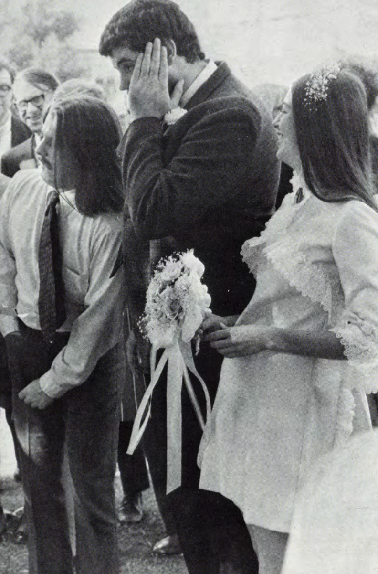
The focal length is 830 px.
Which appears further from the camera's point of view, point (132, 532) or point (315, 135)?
point (132, 532)

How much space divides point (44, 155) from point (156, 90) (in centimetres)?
58

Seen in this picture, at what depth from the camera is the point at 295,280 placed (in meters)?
2.07

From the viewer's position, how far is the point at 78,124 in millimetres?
2623

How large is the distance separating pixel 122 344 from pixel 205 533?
70 cm

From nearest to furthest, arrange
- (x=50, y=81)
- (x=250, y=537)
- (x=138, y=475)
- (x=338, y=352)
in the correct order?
(x=338, y=352) → (x=250, y=537) → (x=50, y=81) → (x=138, y=475)

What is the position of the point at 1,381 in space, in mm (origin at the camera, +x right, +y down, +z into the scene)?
(-730, 367, 3225)

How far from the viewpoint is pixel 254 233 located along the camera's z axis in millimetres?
2361

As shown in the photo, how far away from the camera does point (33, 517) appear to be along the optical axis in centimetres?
279

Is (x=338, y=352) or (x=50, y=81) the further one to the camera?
(x=50, y=81)

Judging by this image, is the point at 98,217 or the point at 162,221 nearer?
the point at 162,221

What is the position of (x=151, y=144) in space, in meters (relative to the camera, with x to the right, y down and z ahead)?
(-0.10, -0.38, 2.19)

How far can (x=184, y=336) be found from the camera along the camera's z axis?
84.4 inches

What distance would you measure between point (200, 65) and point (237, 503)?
123 centimetres

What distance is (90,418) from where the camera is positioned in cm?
273

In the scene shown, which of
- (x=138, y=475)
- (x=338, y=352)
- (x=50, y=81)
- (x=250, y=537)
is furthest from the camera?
(x=138, y=475)

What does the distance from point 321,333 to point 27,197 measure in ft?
4.21

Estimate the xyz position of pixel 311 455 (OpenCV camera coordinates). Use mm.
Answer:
(312, 427, 2104)

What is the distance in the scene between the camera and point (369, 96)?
249 cm

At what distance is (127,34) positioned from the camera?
230cm

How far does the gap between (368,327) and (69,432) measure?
120 cm

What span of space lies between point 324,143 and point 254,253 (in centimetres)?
38

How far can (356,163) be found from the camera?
2.05 metres
